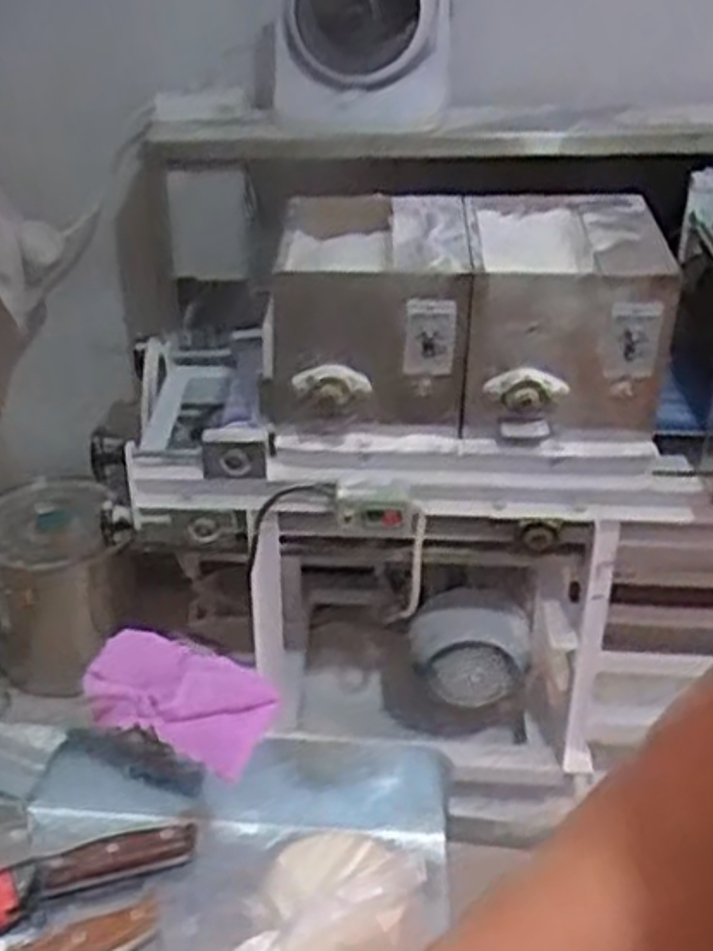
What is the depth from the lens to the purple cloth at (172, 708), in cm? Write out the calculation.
Edges: (90, 661), (265, 735)
Physical span across the view ≈ 13.8 cm
Span in pixels = √((265 - 90)² + (735 - 661)²) = 190 px
Focal length ≈ 1120 px
Depth = focal length · physical span / span in pixels = 1120 · 13.8 / 190 = 81.3 cm
